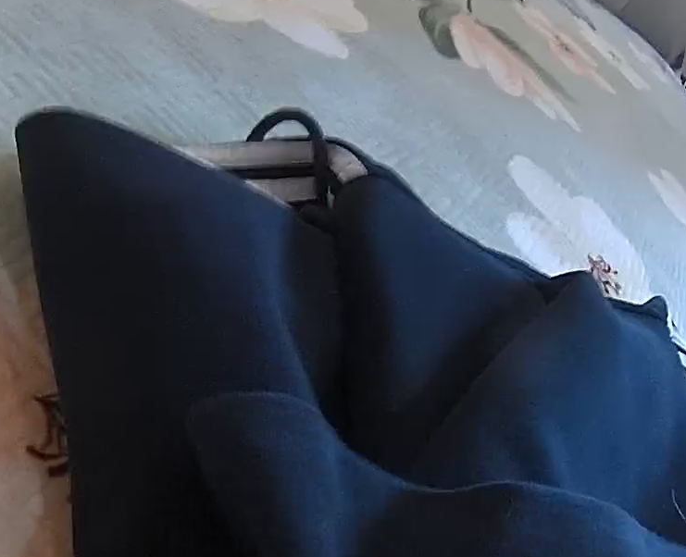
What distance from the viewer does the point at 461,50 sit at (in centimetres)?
62.9

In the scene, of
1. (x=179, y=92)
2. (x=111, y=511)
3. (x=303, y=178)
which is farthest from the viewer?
(x=179, y=92)

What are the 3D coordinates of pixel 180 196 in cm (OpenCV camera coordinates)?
(-4.9, -2.6, 20.8)

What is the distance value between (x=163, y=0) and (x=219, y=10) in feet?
0.132

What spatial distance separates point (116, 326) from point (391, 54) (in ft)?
1.324

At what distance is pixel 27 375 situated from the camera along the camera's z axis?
20.0 cm

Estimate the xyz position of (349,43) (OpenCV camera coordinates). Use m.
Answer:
(0.006, -0.173, 0.489)

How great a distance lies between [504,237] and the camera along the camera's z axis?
43.0cm

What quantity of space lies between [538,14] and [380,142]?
72.8 cm

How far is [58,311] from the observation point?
186mm

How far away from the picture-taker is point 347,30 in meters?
0.503

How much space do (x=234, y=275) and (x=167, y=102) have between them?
16.4 cm

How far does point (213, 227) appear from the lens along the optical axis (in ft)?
0.675

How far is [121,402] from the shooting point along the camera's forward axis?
16.7 cm

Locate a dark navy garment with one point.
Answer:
(399, 379)

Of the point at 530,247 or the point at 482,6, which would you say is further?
the point at 482,6

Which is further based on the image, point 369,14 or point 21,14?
point 369,14

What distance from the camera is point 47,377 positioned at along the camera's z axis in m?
0.204
